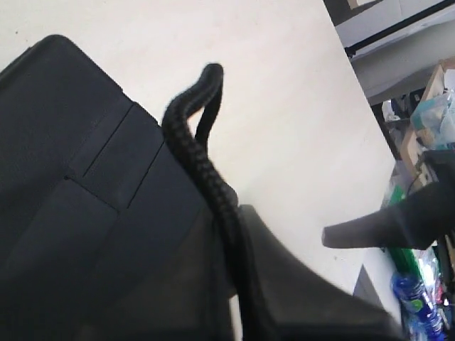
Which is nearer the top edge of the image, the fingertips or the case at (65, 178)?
the case at (65, 178)
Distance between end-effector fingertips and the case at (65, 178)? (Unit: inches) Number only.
5.9
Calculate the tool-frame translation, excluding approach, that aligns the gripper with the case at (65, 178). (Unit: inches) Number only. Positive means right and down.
[-4.1, 0.9]
